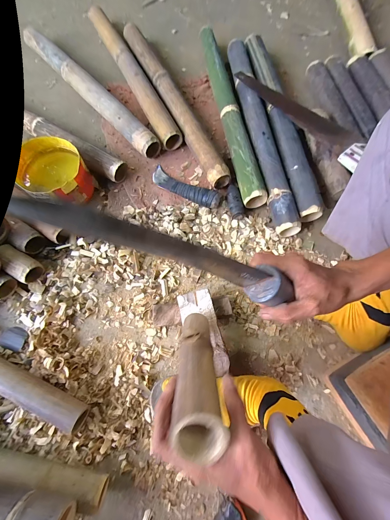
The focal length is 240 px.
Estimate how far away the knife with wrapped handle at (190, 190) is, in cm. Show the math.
Opposite edges: (153, 173), (220, 204)
Physical size ≈ 19.0 cm
Apparent size = sqrt((220 - 153)^2 + (204 - 173)^2) = 74 px
Distance = focal length * physical size / apparent size = 240 * 19.0 / 74 = 61.6 cm
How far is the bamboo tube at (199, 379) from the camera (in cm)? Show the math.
Opposite edges: (205, 316), (188, 460)
Physical size ≈ 19.1 cm
Apparent size = sqrt((205 - 188)^2 + (460 - 316)^2) = 145 px
Distance = focal length * physical size / apparent size = 240 * 19.1 / 145 = 31.6 cm
